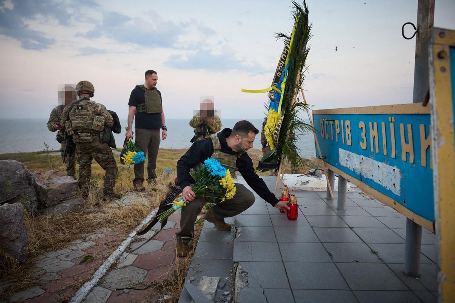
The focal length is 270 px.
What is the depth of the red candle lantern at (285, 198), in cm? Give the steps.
Edge pixels: (287, 187), (280, 211)
Real span ≈ 38.4 cm
Span in pixels = √((287 − 280)² + (211 − 187)²) = 25 px
Distance = focal length × real span ÷ span in pixels = 270 × 38.4 ÷ 25 = 414.7 cm
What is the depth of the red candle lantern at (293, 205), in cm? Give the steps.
Edge pixels: (293, 194), (291, 220)
Real span ≈ 38.6 cm
Span in pixels = √((293 − 291)² + (220 − 194)²) = 26 px
Distance = focal length × real span ÷ span in pixels = 270 × 38.6 ÷ 26 = 400.8 cm
